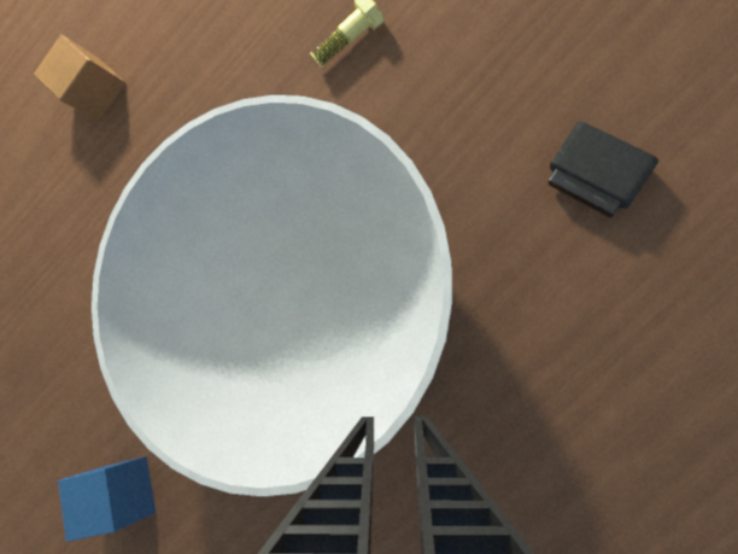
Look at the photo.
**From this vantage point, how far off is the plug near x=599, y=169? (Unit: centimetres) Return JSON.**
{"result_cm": 21.1}

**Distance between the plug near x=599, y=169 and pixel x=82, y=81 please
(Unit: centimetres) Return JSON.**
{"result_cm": 27.1}

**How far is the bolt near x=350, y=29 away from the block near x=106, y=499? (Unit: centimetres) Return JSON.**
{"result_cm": 25.5}

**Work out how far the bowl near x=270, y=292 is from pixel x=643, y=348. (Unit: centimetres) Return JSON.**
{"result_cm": 17.1}

